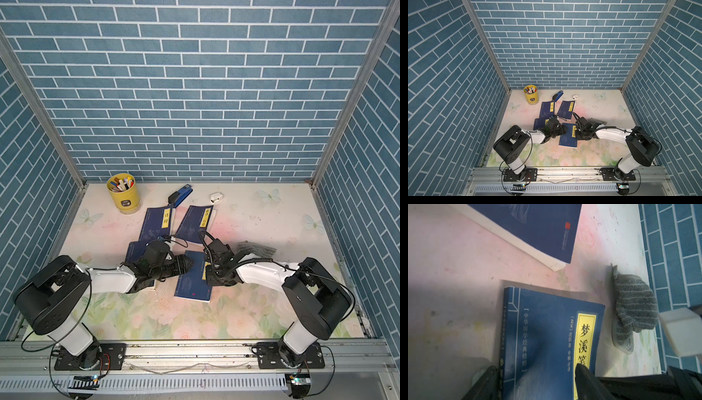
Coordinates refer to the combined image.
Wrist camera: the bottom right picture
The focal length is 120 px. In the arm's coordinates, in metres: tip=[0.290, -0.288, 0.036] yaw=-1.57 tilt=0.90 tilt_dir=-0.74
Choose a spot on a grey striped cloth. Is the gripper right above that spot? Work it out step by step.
Grey striped cloth: at (633, 310)
Spot straight below the gripper: (530, 363)
Error right in the image ≈ 0.211 m
Error up in the image ≈ 0.046 m
Image right, in the arm's axes = (cos(yaw), sin(yaw)) = (cos(-1.57), sin(-1.57)) = (0.001, -1.000)
Image up, in the arm's axes = (-sin(yaw), cos(yaw)) = (1.000, 0.001)
Move = error right · image right + error up · image up = 0.211 · (0.001, -1.000) + 0.046 · (1.000, 0.001) = (0.046, -0.211) m
Target = tip + move = (0.290, -0.288) + (0.046, -0.211) = (0.336, -0.499) m
Distance to move = √(0.046² + (-0.211)²) = 0.216 m
Lined up (within 0.02 m)? 0.216 ≥ 0.02, so no
